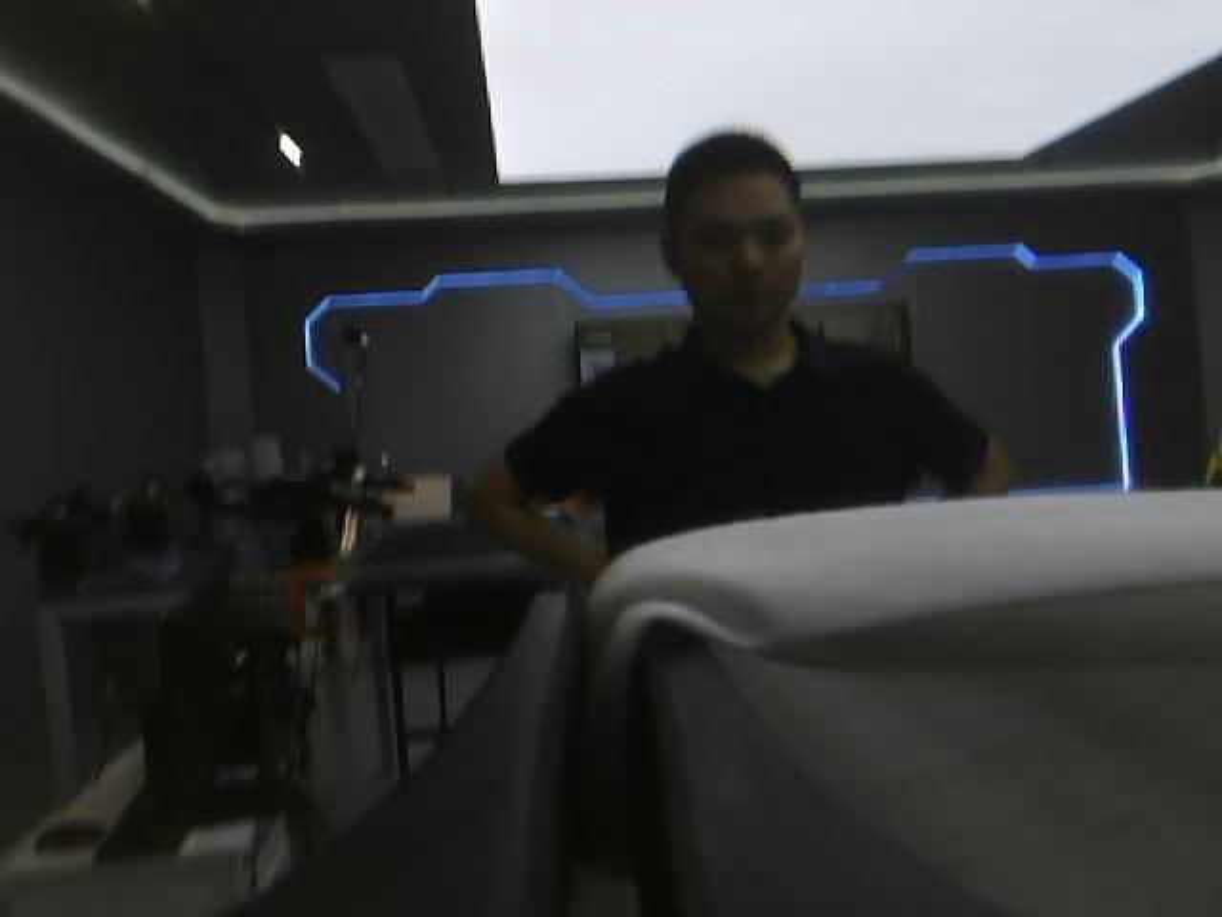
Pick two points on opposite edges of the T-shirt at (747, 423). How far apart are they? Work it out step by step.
Physical size ≈ 43.4 cm
Opposite edges: (510, 468), (936, 388)
Apparent size = √((936 - 510)² + (468 - 388)²) = 433 px
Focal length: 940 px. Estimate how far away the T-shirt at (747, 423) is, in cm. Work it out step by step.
Distance from the camera = focal length · physical size / apparent size = 940 · 43.4 / 433 = 94.2 cm
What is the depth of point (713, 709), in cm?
8.7
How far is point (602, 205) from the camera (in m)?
5.124
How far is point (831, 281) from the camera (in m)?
5.136
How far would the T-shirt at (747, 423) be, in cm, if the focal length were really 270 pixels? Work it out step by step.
Distance from the camera = focal length · physical size / apparent size = 270 · 43.4 / 433 = 27.1 cm
